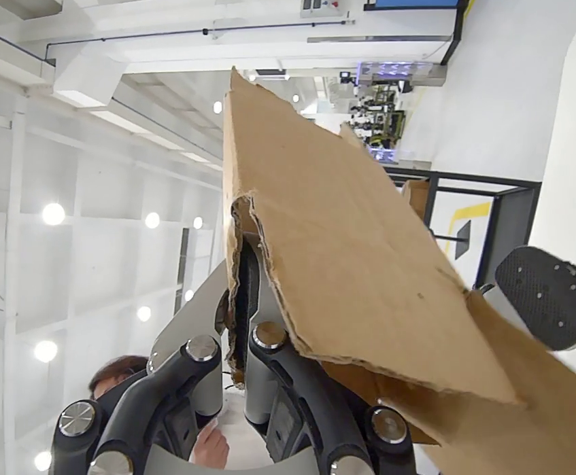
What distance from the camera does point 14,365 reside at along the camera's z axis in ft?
8.799

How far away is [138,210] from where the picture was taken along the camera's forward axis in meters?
4.054

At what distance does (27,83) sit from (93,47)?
63.3cm

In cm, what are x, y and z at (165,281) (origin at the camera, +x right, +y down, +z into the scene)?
(-184.2, 66.0, 456.6)

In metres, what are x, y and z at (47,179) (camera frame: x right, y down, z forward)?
(-2.375, -0.573, 2.925)

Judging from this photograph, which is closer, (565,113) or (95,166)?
(565,113)

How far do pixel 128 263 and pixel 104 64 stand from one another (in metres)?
2.297

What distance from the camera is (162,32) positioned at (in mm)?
2776

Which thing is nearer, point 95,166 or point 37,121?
point 37,121

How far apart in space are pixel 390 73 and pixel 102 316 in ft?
14.282

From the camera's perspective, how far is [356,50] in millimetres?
3364

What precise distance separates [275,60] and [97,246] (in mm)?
2815

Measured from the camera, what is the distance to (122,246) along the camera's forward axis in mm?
3854

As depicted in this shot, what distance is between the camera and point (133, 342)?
4061 millimetres

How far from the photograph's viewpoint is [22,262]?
276.5 cm

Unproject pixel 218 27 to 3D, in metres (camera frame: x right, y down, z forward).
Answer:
(-0.644, -1.878, 2.900)

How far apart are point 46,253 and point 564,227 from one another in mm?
3781

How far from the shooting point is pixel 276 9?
3.090 m

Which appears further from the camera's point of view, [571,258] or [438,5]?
[438,5]

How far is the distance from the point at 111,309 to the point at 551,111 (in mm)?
4300

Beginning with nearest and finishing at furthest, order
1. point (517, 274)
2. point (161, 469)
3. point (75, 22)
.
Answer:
point (161, 469)
point (517, 274)
point (75, 22)

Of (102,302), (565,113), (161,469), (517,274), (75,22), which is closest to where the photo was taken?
(161,469)

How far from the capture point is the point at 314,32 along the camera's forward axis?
320.5 cm
